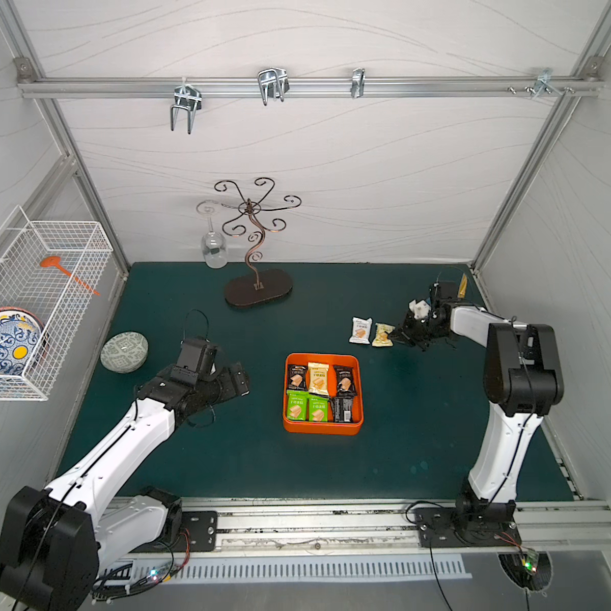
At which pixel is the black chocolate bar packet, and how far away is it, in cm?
(342, 401), 89.9 cm
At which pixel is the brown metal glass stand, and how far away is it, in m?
(273, 287), 1.168 m
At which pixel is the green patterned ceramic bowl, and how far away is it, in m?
(122, 353), 1.001 m
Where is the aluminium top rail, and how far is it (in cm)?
(523, 85), 81.1 cm
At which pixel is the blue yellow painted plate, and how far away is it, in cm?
(5, 340), 63.3 cm
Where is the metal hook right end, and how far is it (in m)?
(544, 86), 0.780 m
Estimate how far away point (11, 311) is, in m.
0.613
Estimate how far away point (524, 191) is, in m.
1.034
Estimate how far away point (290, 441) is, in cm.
87.8
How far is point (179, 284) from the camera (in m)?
1.183
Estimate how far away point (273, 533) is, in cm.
76.0
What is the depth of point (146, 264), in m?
1.252
